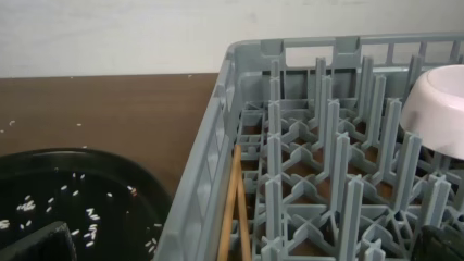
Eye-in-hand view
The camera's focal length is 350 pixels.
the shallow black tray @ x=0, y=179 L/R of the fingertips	left
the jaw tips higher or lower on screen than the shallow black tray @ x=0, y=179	lower
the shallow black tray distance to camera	15.9 in
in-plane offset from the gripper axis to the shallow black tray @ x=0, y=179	left 10.9 in; down 6.6 in
